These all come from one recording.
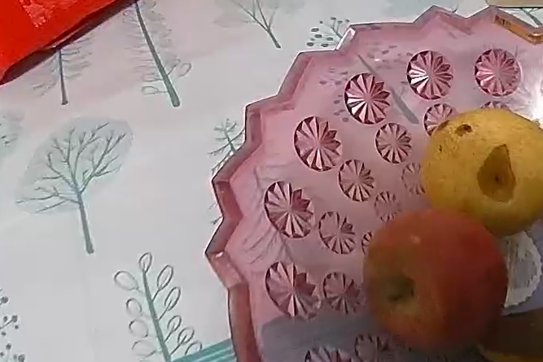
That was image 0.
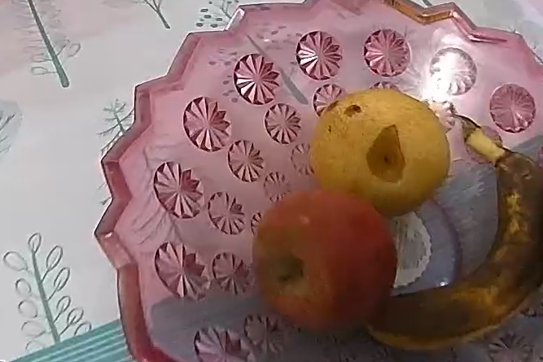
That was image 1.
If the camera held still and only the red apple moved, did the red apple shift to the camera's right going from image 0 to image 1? no
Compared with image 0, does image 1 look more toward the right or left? right
